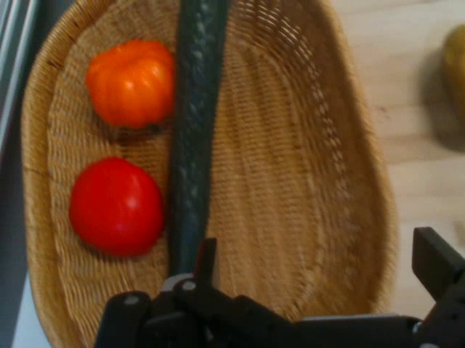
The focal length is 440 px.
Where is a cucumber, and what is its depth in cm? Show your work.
Position in the image: (202, 17)
Endpoints: (173, 135), (211, 138)
Span in pixels = √((211 - 173)² + (138 - 135)²) = 38 px
Physical span ≈ 3.0 cm
Distance = focal length × physical span / span in pixels = 440 × 3.0 / 38 = 34.7 cm
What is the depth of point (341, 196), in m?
0.342
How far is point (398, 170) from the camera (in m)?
0.355
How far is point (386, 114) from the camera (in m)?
0.368
